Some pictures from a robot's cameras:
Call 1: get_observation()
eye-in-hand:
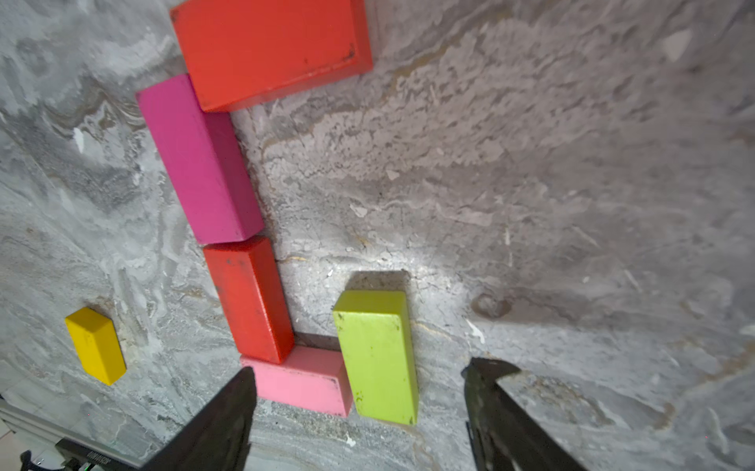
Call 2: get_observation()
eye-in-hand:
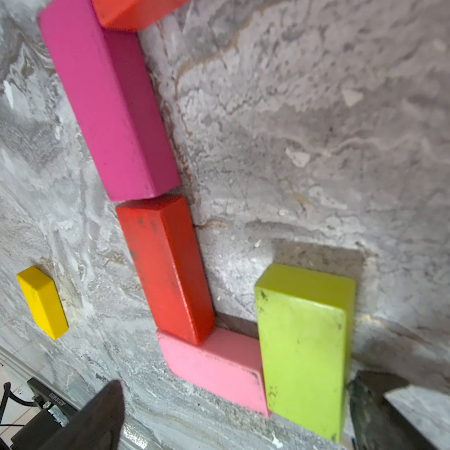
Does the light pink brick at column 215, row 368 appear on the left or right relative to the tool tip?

Left.

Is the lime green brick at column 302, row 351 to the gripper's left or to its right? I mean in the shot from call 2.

Right.

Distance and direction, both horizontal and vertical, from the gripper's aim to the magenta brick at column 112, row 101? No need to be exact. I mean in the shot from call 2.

Left by 2 inches and up by 3 inches.

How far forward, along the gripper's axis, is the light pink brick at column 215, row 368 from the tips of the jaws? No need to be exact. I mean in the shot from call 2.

1 inch.

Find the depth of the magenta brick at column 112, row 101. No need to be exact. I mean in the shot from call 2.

3 inches.

